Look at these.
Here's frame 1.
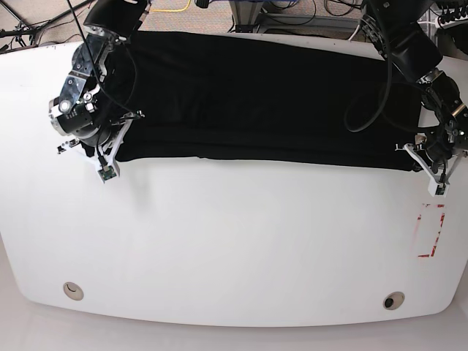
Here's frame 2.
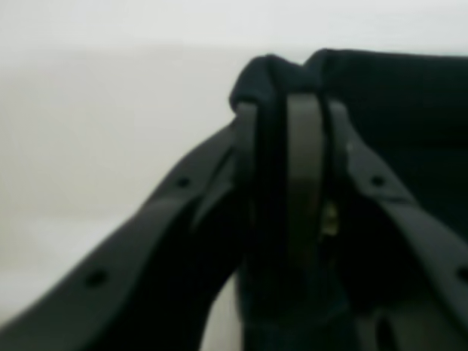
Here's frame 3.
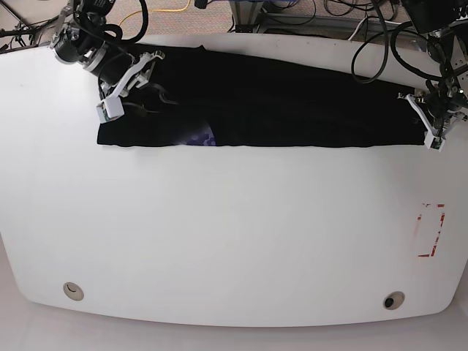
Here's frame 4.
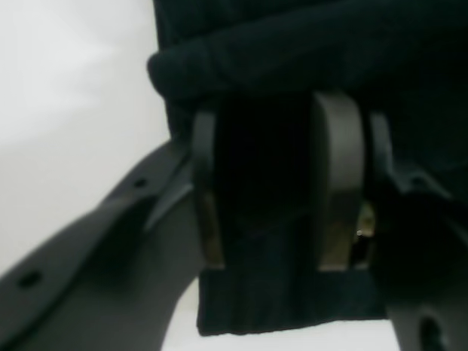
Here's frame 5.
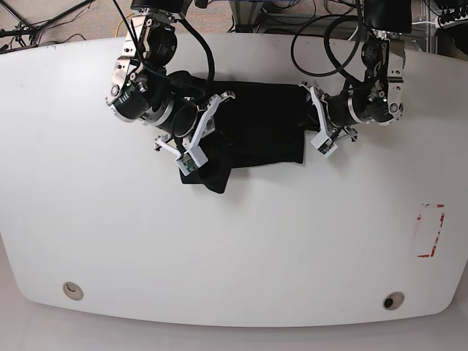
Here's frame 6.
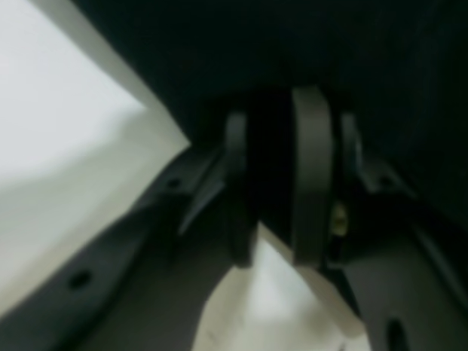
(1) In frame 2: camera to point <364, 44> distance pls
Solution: 15.9 centimeters
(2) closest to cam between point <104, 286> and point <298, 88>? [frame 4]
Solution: Point <104, 286>
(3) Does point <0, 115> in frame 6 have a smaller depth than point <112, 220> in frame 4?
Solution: Nope
